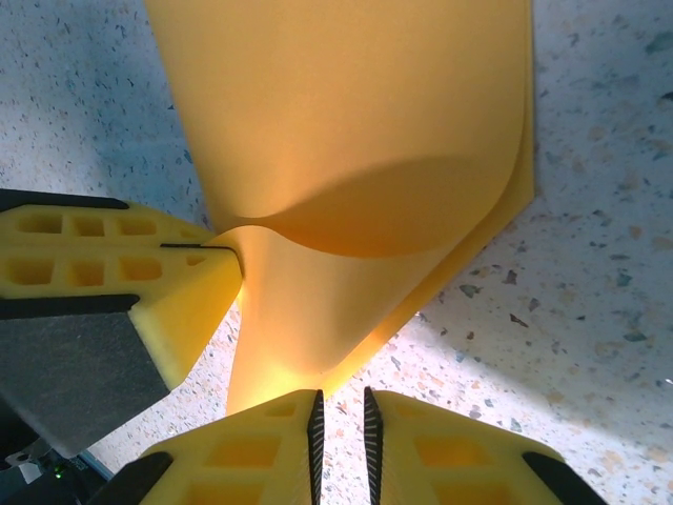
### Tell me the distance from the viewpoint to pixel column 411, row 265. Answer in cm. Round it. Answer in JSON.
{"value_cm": 10}

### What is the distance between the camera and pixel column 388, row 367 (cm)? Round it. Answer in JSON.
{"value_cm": 12}

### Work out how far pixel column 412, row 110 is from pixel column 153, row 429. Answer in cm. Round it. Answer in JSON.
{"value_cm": 24}

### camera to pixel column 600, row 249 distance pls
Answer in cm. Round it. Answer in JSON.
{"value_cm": 8}

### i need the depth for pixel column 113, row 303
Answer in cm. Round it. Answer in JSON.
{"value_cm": 9}

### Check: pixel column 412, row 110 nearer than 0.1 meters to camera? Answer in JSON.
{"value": true}

